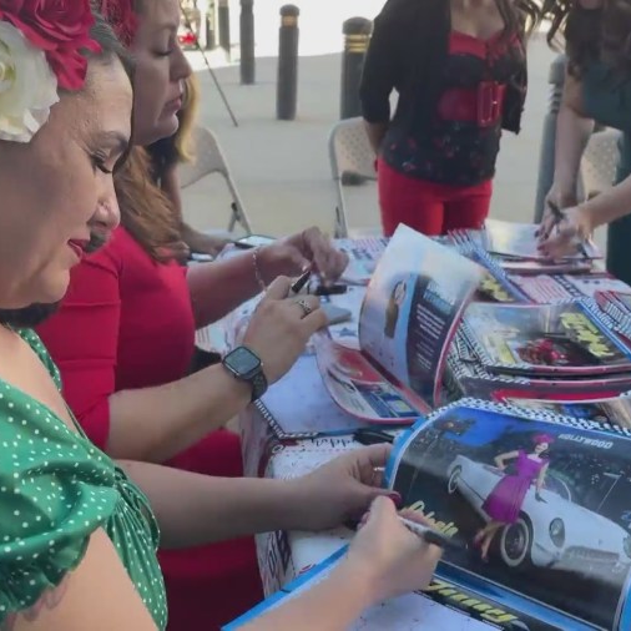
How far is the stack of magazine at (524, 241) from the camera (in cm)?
239.1
